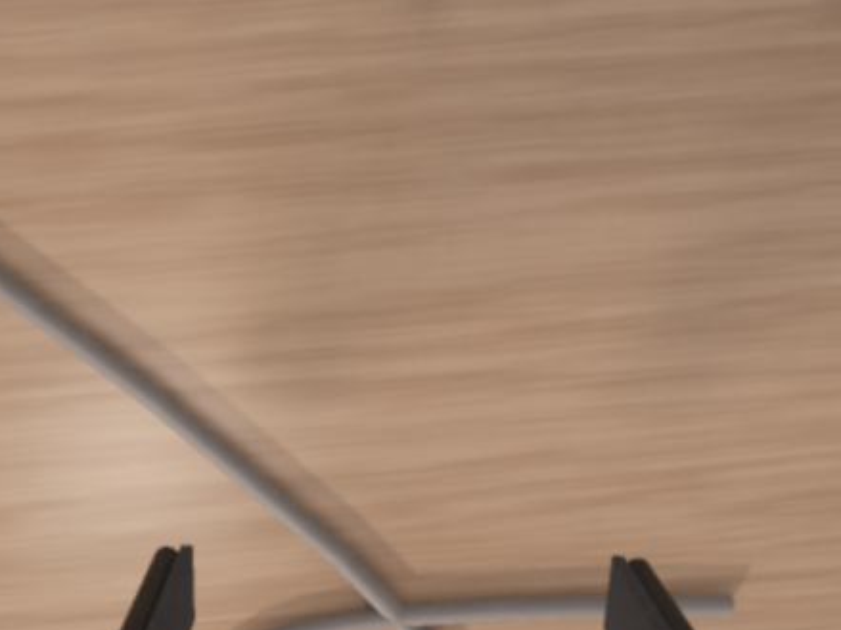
### What about the spot at pixel (250, 537), within 2.8 cm of the jaw tips?
No

### displacement to the spot at pixel (50, 67), fingertip origin, gripper axes
(in cm) Roughly is fine.
Left by 6 cm, up by 8 cm, forward by 5 cm

### Please estimate how far the spot at pixel (694, 75) lies ahead of the gripper tips along its pointing axis. (in cm) Roughly is fine.
Around 5 cm

### What's the lateral misalignment of the spot at pixel (694, 75) relative to the jaws? (in cm) Roughly is fine.
Right by 6 cm

